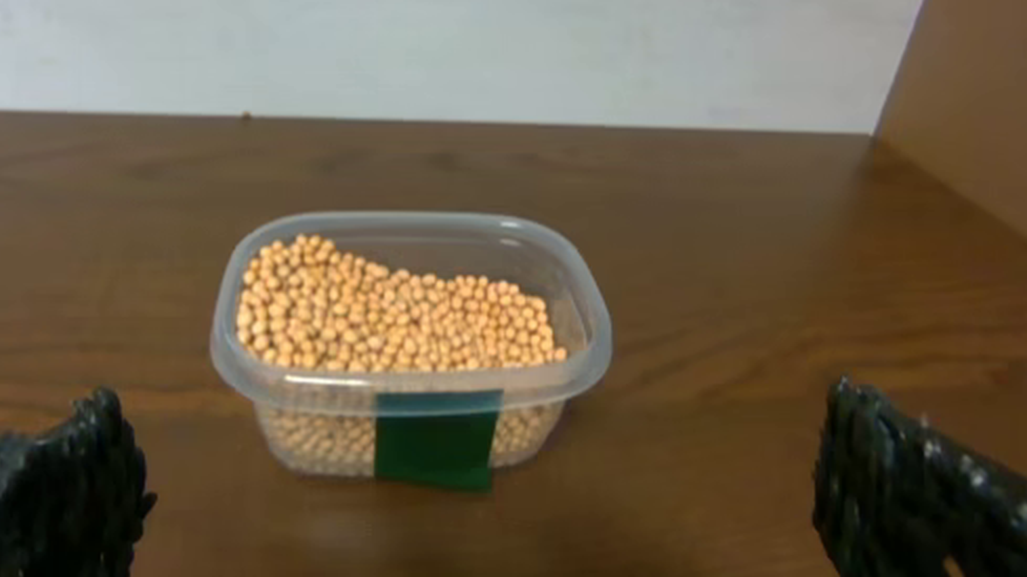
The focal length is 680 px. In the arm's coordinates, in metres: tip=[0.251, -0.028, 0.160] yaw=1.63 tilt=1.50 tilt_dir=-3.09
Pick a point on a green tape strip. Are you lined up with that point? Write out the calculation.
Green tape strip: pixel (431, 445)
Spot straight below the gripper: below the picture
Error right in the picture ≈ -0.005 m
Error up in the picture ≈ 0.125 m
Picture right, in the arm's axes = (cos(yaw), sin(yaw)) = (cos(1.63), sin(1.63)) = (-0.059, 0.998)
Picture up, in the arm's axes = (-sin(yaw), cos(yaw)) = (-0.998, -0.059)
Move = error right × picture right + error up × picture up = -0.005 × (-0.059, 0.998) + 0.125 × (-0.998, -0.059) = (-0.124, -0.012) m
New position = tip + move = (0.251, -0.028) + (-0.124, -0.012) = (0.127, -0.040) m
Length of the move = √((-0.124)² + (-0.012)²) = 0.125 m
Lined up (within 0.02 m)? 0.125 ≥ 0.02, so no
